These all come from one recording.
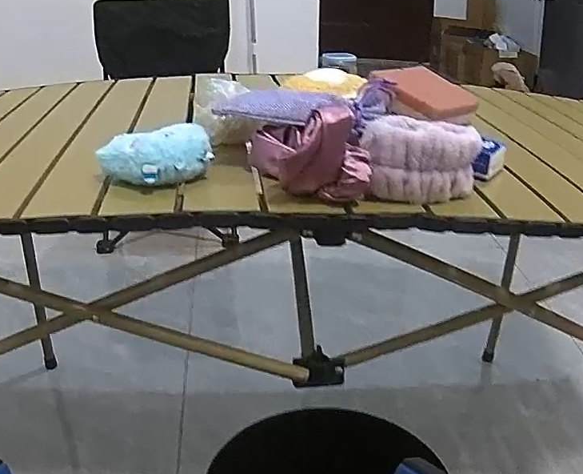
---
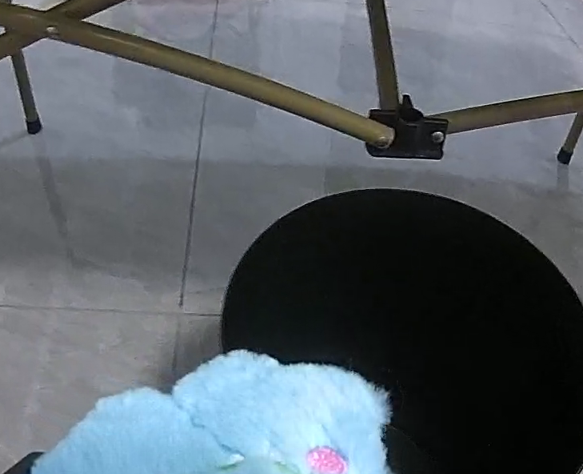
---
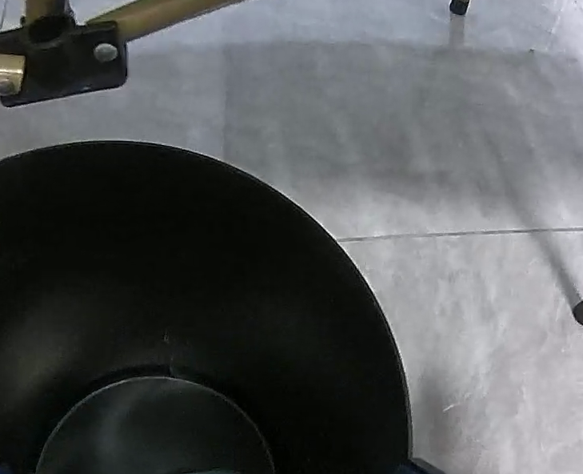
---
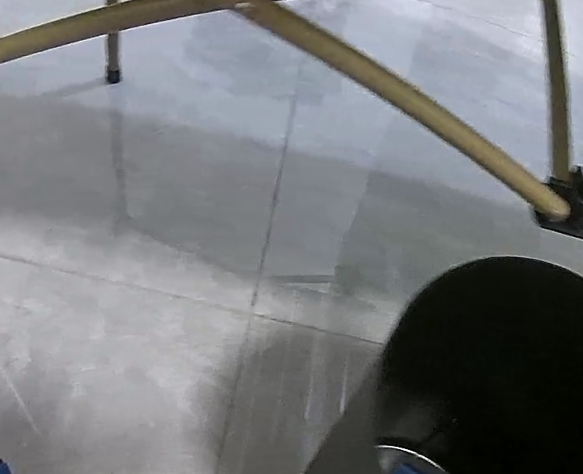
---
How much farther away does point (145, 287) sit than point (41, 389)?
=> 9.1 cm
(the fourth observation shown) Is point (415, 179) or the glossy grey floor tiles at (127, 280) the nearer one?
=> the glossy grey floor tiles at (127, 280)
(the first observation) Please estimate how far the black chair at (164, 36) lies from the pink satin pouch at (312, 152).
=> 126.3 cm
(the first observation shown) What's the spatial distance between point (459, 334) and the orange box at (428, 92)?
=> 77.1 cm
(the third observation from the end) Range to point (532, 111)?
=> 35.2 cm
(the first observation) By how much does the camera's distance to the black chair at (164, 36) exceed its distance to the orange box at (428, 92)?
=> 100.9 cm
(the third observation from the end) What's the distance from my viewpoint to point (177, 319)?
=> 62.1 cm
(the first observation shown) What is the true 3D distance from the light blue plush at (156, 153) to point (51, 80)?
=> 176.9 cm
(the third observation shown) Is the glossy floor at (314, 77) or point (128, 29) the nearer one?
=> point (128, 29)
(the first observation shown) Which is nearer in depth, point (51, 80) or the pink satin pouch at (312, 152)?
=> the pink satin pouch at (312, 152)
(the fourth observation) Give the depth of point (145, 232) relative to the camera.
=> 63.4 cm
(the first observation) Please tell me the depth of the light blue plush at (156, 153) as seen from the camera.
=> 43.2 cm
